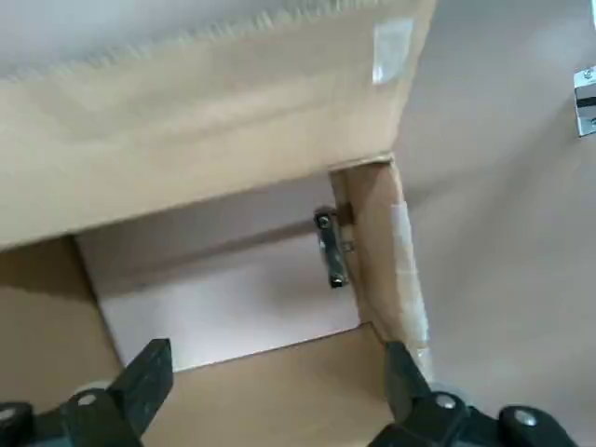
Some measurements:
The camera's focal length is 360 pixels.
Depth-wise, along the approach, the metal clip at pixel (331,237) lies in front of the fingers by 22 cm.
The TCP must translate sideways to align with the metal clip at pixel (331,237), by 4 cm to the right.
